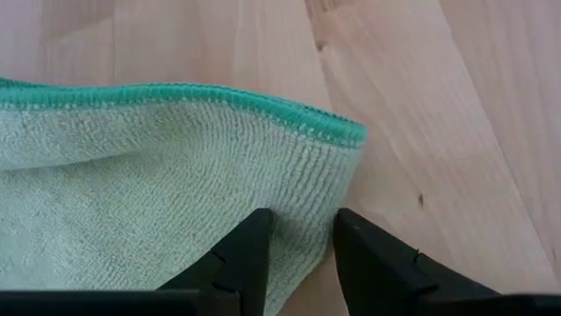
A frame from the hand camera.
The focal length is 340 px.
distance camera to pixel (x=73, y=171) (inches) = 5.5
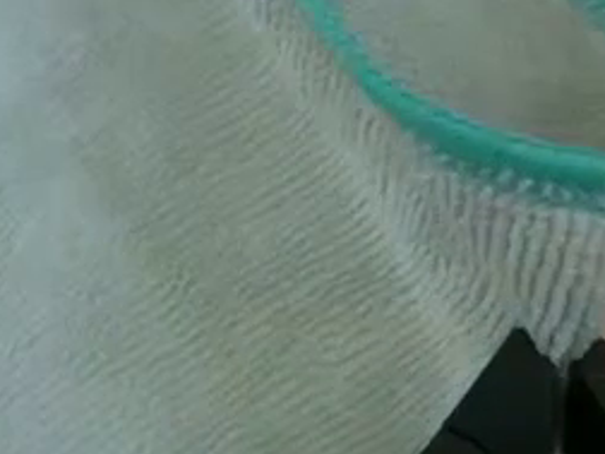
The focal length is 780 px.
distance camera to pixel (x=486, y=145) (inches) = 4.5
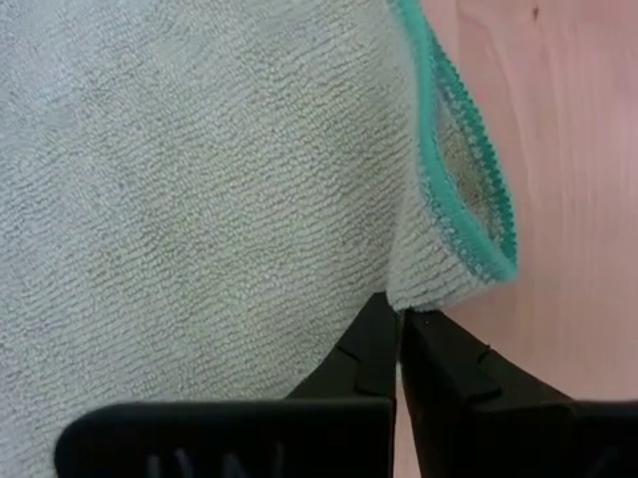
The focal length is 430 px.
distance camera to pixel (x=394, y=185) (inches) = 4.3
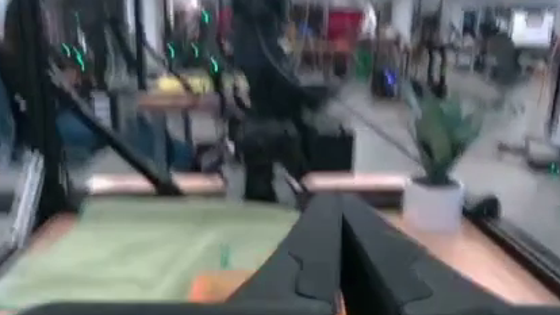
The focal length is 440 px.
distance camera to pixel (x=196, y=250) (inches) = 26.0
